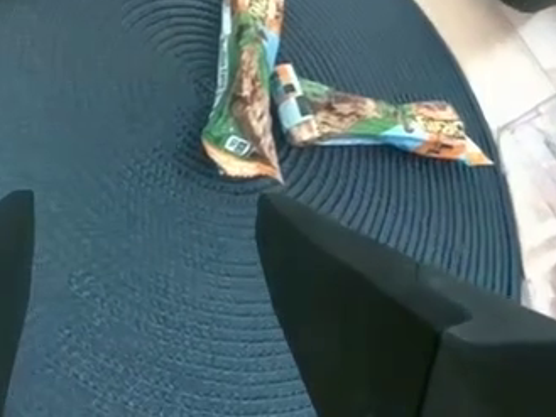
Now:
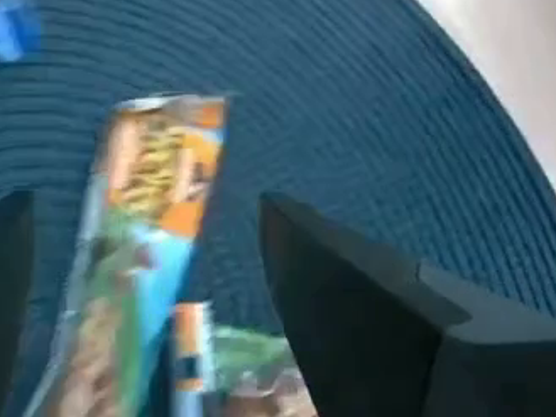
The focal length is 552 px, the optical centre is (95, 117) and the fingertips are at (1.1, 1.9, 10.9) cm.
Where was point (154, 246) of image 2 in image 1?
[266, 31]
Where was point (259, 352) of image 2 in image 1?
[322, 87]
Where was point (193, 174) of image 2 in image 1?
[275, 7]
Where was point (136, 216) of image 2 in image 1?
[256, 17]
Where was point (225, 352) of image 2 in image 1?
[305, 86]
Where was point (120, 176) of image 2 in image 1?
[244, 2]
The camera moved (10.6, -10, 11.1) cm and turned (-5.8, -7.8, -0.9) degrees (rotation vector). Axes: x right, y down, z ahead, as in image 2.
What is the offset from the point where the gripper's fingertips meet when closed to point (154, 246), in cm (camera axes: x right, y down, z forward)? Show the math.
Match in image 1: (266, 31)
Lens distortion: small
Corrected for the turn = (266, 31) rotated by (5.8, 7.8, 0.9) degrees = (359, -30)
Disparity in y = -30 − 246 = -276 px
Pixels from centre = -30 − 117 = -147 px
Depth = (focal length × move down − pixels from centre × move ahead) / disparity = (552 × (-10) − (-147) × 11.1) / (-276) = (-5520 − (-1631.7)) / (-276) = -3888.3 / (-276) = 14.1 cm
Right of the camera = (x − centre x) × depth / focal length = (154 − 95) × 14.1 / 552 = 1.5 cm
Down from the camera = (y − centre y) × depth / focal length = (246 − 117) × 14.1 / 552 = 3.3 cm
Offset = (right, down, depth) − fingertips = (1.5, 3.3, 14.1) − (1.1, 1.9, 10.9) = (0.4, 1.4, 3.2) cm
Would closing now pinch that exact spot? no
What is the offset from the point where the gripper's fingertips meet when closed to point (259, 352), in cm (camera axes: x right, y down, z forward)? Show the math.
Match in image 1: (322, 87)
Lens distortion: small
Corrected for the turn = (322, 87) rotated by (5.8, 7.8, 0.9) degrees = (420, 31)
Disparity in y = 31 − 352 = -321 px
Pixels from centre = 31 − 117 = -86 px
Depth = (focal length × move down − pixels from centre × move ahead) / disparity = (552 × (-10) − (-86) × 11.1) / (-321) = (-5520 − (-954.6)) / (-321) = -4565.4 / (-321) = 14.2 cm
Right of the camera = (x − centre x) × depth / focal length = (259 − 95) × 14.2 / 552 = 4.2 cm
Down from the camera = (y − centre y) × depth / focal length = (352 − 117) × 14.2 / 552 = 6.0 cm
Offset = (right, down, depth) − fingertips = (4.2, 6.0, 14.2) − (1.1, 1.9, 10.9) = (3.1, 4.1, 3.3) cm
Would closing now pinch that exact spot? no
